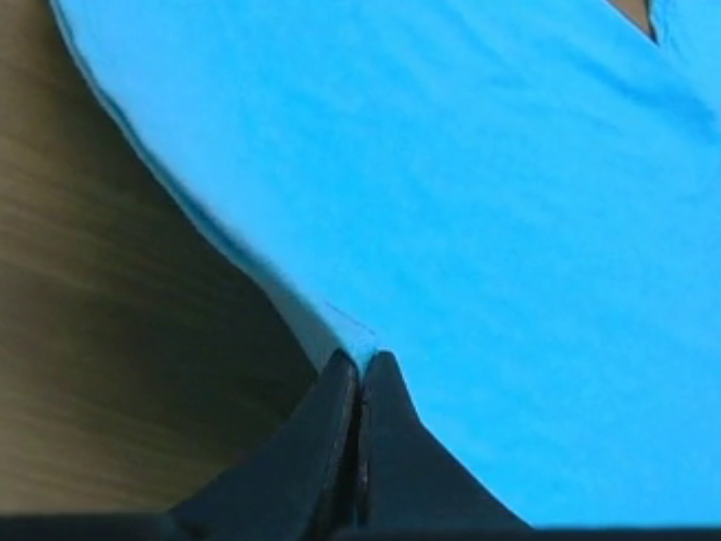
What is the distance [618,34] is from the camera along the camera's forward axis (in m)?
0.525

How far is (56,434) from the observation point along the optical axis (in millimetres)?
282

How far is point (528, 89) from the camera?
0.467 m

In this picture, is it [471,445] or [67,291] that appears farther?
[471,445]

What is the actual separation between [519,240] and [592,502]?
0.438 ft

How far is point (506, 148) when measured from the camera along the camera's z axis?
1.455 feet

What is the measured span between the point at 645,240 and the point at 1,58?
0.354 metres

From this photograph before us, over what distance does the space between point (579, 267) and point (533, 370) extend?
7.2cm

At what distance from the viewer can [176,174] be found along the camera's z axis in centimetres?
31.4

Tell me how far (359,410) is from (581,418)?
0.332 metres

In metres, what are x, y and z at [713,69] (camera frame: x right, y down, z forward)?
(0.249, -0.142, 0.593)

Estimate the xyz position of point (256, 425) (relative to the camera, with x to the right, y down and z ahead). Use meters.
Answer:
(-0.039, 0.058, 0.324)

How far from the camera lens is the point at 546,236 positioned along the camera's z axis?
0.445 meters

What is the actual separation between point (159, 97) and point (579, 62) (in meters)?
0.274

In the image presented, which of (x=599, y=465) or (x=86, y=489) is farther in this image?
(x=599, y=465)

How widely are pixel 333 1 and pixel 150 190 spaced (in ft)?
0.455

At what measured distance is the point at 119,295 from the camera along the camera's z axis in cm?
30.6

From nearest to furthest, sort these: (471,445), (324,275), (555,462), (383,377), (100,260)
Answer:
(383,377) < (100,260) < (324,275) < (471,445) < (555,462)

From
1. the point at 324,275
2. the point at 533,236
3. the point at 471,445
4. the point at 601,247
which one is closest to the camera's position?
the point at 324,275

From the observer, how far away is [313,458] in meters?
0.097

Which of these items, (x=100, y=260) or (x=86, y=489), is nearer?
(x=86, y=489)

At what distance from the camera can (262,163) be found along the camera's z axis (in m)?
0.352

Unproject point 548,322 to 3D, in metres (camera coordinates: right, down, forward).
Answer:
(0.095, 0.026, 0.430)
